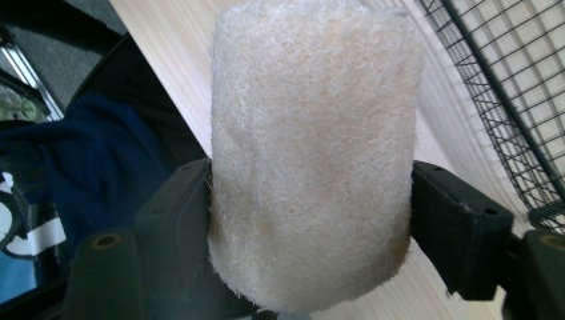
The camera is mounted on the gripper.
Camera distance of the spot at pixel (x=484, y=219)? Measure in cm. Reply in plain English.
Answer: Relative to the camera, the spot at pixel (x=484, y=219) sits at a depth of 6.4 centimeters.
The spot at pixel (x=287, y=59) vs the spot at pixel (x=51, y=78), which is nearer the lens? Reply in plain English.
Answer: Of the spot at pixel (x=287, y=59) and the spot at pixel (x=51, y=78), nearest the camera position is the spot at pixel (x=287, y=59).
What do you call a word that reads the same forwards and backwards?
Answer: A palindrome
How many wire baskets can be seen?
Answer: One
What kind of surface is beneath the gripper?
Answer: A light wood-grain tabletop
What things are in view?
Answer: A pale, rough-textured pad held between black gripper fingers, a black wire basket, a light wooden table and some dark blue fabric.
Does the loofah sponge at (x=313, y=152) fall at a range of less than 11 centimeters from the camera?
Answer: Yes
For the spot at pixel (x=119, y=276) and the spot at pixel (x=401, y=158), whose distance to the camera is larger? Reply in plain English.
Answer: Between the spot at pixel (x=119, y=276) and the spot at pixel (x=401, y=158), the object deeper in the scene is the spot at pixel (x=401, y=158).
